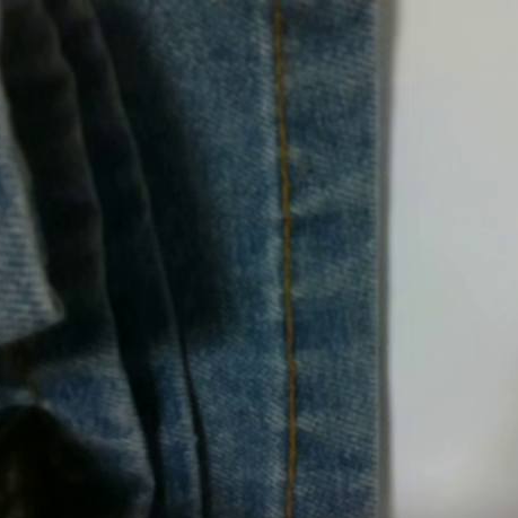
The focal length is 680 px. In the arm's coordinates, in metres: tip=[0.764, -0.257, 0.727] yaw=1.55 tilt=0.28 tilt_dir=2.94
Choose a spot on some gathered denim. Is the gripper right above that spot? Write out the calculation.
Gathered denim: pixel (149, 175)
Going straight down, the gripper lands at: (306, 449)
Gap right in the picture ~ -0.025 m
Gap up in the picture ~ 0.048 m
Picture right, in the arm's axes = (cos(yaw), sin(yaw)) = (cos(1.55), sin(1.55)) = (0.021, 1.000)
Picture up, in the arm's axes = (-sin(yaw), cos(yaw)) = (-1.000, 0.021)
Move = gap right * picture right + gap up * picture up = -0.025 * (0.021, 1.000) + 0.048 * (-1.000, 0.021) = (-0.049, -0.024) m
New position = tip + move = (0.764, -0.257) + (-0.049, -0.024) = (0.715, -0.281) m
Distance to move = sqrt((-0.049)**2 + (-0.024)**2) = 0.055 m
Lined up (within 0.02 m)? 0.055 >= 0.02, so no
